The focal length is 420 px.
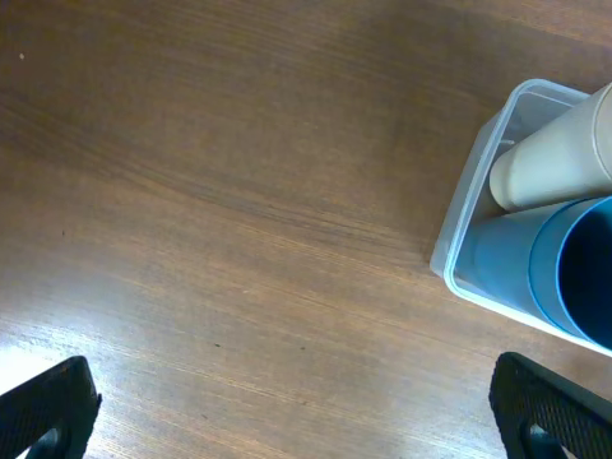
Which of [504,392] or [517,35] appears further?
[517,35]

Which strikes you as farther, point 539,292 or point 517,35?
point 517,35

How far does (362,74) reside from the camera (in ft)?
1.43

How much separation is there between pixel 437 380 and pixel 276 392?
0.555ft

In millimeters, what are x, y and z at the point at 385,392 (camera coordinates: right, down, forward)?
(83, 169, 431)

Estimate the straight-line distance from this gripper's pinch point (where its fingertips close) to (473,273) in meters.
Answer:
0.31

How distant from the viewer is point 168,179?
1.455ft

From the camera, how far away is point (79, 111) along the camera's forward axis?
44.9cm

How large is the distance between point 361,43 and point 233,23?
0.14 metres

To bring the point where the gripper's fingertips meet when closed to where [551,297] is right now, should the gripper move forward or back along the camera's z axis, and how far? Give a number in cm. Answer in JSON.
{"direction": "forward", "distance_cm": 13.9}

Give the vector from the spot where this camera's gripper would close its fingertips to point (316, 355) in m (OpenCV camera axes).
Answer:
(0.014, 0.098, 0.339)

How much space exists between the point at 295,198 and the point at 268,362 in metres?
0.18

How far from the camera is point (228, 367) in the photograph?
1.438 feet

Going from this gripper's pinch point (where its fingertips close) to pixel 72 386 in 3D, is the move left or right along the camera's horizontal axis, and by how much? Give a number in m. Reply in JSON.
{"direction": "left", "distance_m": 0.046}

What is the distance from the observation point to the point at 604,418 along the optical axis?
64 millimetres

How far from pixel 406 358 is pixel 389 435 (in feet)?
0.27

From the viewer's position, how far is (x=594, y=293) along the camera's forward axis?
1.002ft

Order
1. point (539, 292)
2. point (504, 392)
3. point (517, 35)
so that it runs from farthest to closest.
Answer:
1. point (517, 35)
2. point (539, 292)
3. point (504, 392)

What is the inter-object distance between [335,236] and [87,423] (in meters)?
0.35

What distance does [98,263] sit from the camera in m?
0.45

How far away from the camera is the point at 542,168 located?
0.31m

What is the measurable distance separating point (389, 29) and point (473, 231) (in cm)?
22.7

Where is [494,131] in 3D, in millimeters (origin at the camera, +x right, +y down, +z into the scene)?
(151, -79, 335)

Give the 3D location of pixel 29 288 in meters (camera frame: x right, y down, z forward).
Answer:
(-0.306, 0.066, 0.449)

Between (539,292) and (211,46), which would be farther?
(211,46)

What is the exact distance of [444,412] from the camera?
428 millimetres

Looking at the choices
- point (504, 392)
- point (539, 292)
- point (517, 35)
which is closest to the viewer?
point (504, 392)
